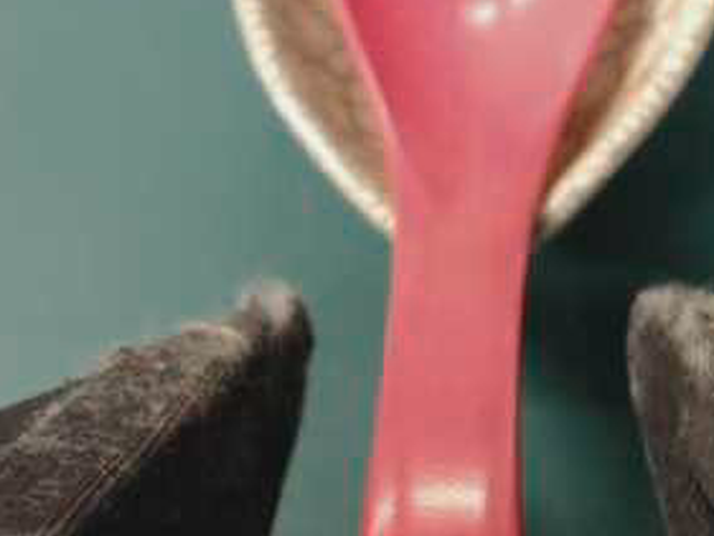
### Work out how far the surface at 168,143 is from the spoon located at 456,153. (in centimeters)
roughly 4.9 cm

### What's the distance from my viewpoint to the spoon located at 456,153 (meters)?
Maybe 0.182 m.

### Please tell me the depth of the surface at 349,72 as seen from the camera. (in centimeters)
20.1 cm or so.

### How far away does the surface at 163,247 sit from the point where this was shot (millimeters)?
208 mm or so.

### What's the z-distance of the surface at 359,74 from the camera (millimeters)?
I'd estimate 199 mm.

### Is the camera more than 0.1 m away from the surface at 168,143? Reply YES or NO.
YES

